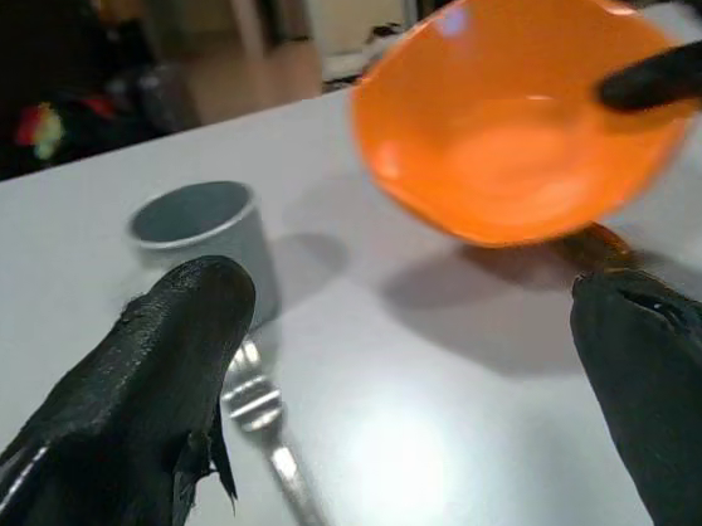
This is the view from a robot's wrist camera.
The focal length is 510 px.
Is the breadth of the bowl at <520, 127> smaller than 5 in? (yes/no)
no

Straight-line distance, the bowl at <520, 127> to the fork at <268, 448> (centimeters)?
roughly 25.7 cm

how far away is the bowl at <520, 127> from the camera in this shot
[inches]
roughly 13.8 in

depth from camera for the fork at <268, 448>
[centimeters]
roughly 25.5 cm

